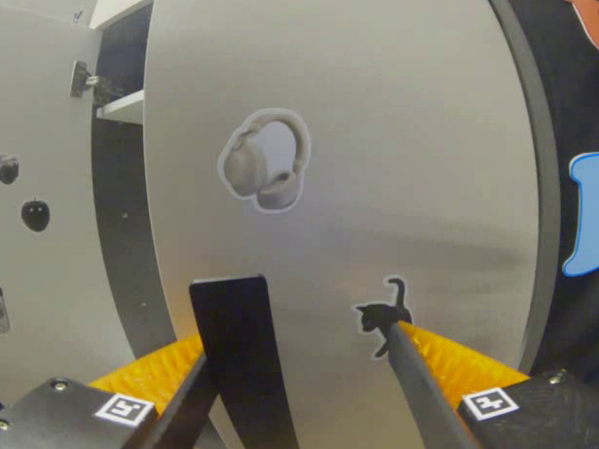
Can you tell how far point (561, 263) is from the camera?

Roughly 515 millimeters from the viewpoint.

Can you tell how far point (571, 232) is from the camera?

Roughly 490 millimeters from the viewpoint.

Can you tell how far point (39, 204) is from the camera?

Roughly 268 millimeters from the viewpoint.

